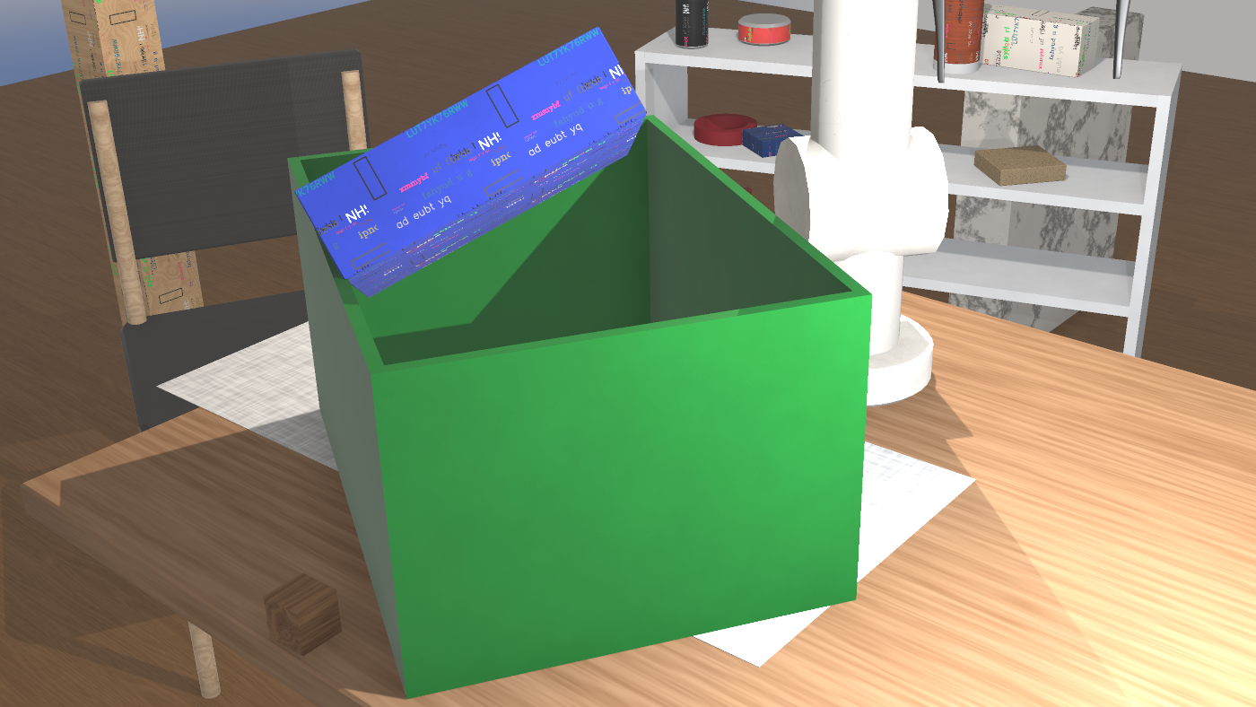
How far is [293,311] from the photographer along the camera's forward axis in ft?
7.762

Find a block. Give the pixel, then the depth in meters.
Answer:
[302,614], 0.923 meters

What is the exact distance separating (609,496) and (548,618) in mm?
89

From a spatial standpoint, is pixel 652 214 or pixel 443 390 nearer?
pixel 443 390

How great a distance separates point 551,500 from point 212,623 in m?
0.283

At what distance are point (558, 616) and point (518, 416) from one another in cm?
14.3

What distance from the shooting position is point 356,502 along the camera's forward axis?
1.022 metres

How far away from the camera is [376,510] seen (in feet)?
2.919

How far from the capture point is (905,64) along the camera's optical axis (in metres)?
1.130

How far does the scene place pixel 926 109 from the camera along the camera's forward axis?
4.879m

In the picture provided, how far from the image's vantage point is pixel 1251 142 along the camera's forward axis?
4.486 meters

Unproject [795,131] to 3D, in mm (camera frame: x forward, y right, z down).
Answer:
(2398, 272, -361)

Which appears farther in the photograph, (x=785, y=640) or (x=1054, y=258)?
(x=1054, y=258)

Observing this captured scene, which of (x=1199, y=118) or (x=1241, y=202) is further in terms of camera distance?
(x=1199, y=118)

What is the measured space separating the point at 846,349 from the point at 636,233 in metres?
0.397

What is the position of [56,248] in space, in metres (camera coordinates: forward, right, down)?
(3.918, -1.519, -0.280)

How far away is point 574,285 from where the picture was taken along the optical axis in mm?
1254

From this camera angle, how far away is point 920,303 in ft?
4.604
